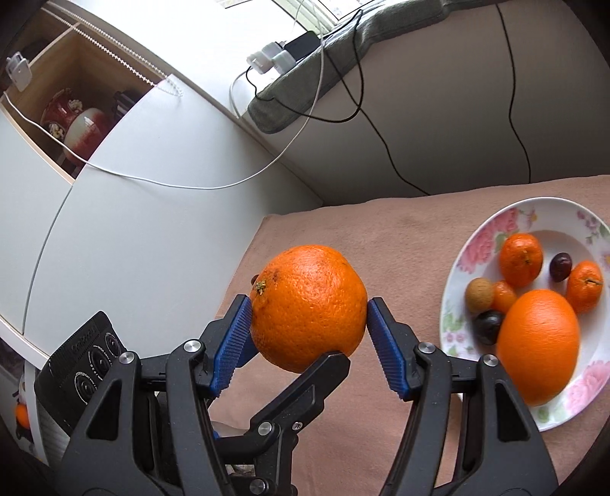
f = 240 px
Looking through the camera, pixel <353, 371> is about 19.9 cm away.
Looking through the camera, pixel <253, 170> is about 50.2 cm away.
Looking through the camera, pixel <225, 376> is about 7.0 cm away.
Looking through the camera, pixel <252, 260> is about 45.3 cm away.
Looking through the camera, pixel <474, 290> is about 13.2 cm away.
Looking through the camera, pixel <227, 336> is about 8.3 cm away.
